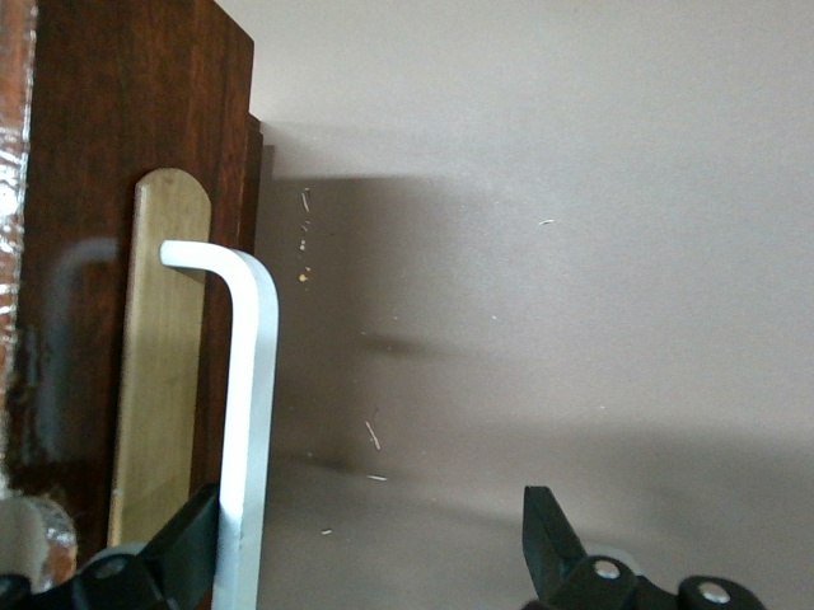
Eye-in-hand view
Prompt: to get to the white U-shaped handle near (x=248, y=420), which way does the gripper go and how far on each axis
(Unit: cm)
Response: I'd say 3.5cm left, 3.4cm up and 2.5cm back.

